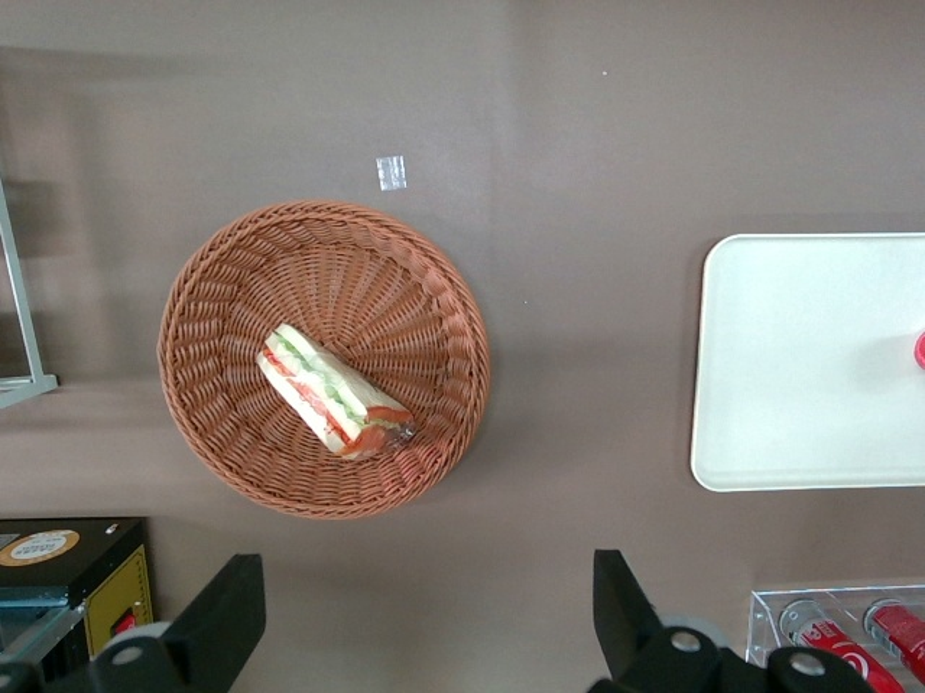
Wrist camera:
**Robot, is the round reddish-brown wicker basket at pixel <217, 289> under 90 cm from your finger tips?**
yes

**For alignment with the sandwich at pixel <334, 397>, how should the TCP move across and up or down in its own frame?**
Go 3.7 in to the left and 1.2 in down.

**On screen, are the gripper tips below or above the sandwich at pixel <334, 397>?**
In the camera image, the gripper tips are below the sandwich at pixel <334, 397>.

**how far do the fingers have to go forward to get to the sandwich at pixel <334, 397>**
11.5 in more.

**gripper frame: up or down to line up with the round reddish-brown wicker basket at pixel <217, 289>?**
It's up in the gripper's frame.

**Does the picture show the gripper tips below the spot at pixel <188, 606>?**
No.

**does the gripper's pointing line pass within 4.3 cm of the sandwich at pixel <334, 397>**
no

